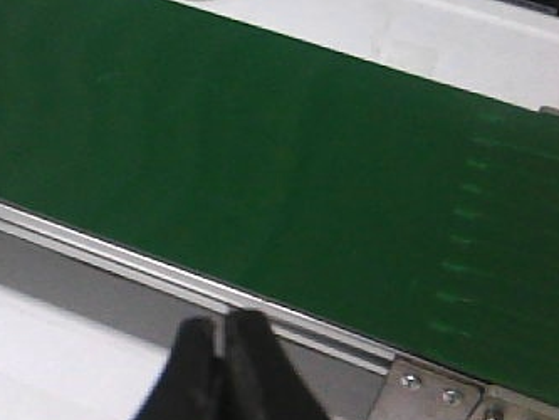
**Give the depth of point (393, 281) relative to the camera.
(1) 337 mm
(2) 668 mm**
1

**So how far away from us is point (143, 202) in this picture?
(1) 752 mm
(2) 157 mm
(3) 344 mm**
3

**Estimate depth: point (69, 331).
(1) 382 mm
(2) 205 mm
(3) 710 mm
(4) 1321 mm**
1

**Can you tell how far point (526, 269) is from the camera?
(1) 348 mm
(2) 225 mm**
1

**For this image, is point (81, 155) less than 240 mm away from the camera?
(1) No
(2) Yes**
1

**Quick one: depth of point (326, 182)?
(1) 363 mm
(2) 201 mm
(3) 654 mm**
1

